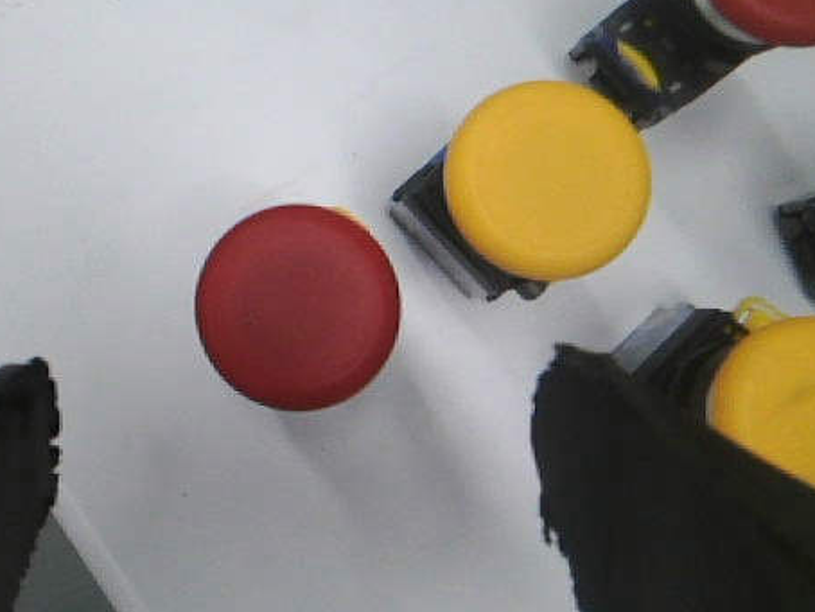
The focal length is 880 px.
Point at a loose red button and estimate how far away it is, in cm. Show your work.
Pixel: (297, 306)
Edge pixels: (194, 307), (401, 307)
Span in pixels = 401 - 194 = 207 px
Actual span ~ 3.8 cm
Depth = focal length * actual span / span in pixels = 880 * 3.8 / 207 = 16.2 cm
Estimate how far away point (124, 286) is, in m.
0.235
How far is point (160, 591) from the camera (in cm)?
22.5
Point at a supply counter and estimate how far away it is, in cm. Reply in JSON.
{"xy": [257, 38], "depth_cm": 24.5}
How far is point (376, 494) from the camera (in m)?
0.229
